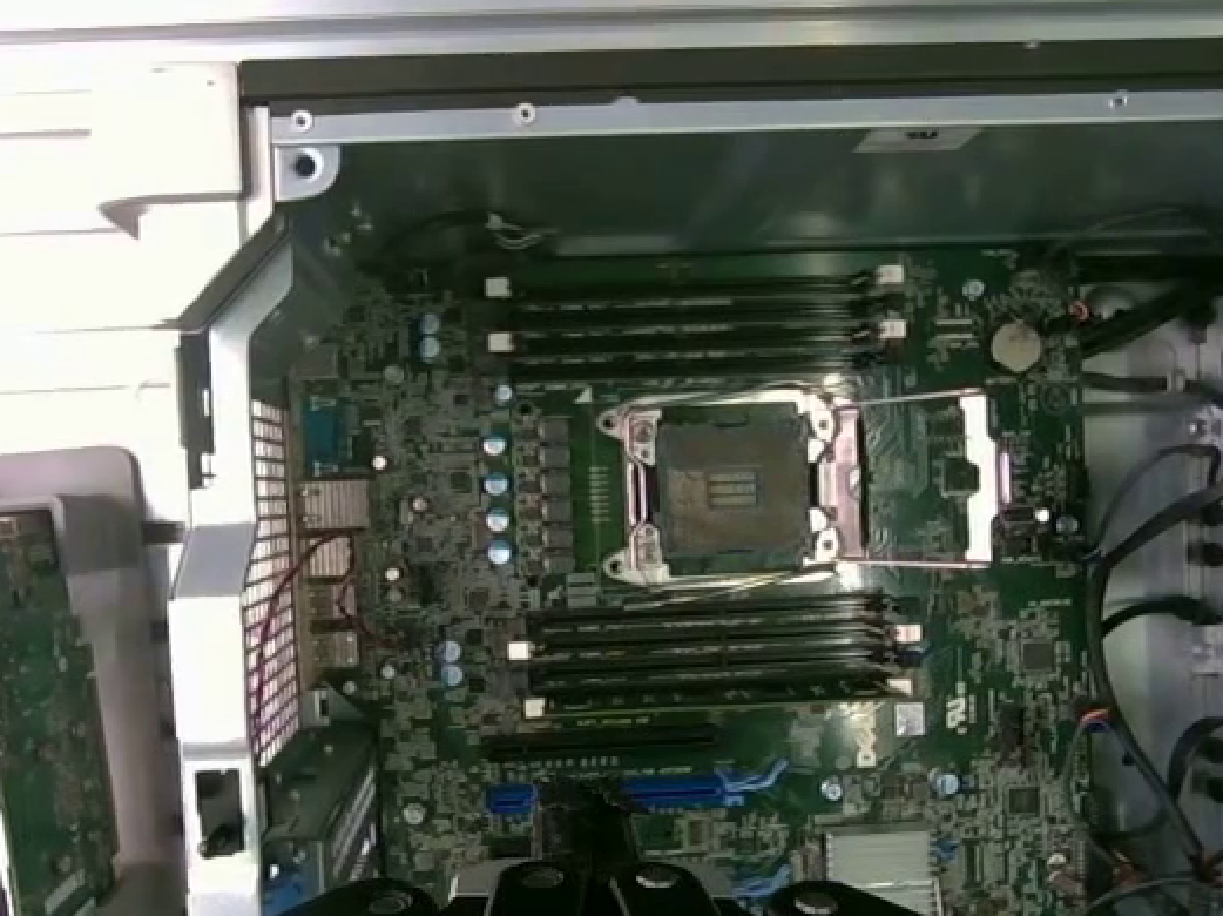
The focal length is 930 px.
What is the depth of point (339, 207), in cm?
26.1
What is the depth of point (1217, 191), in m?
0.294
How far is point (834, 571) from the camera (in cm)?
36.0
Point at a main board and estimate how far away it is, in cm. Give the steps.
Location: (712, 536)
Opposite edges: (683, 256), (697, 859)
Size in the image = sqrt((697 - 683)^2 + (859 - 256)^2) = 603 px
True size ≈ 23.6 cm
Depth = focal length * true size / size in the image = 930 * 23.6 / 603 = 36.4 cm
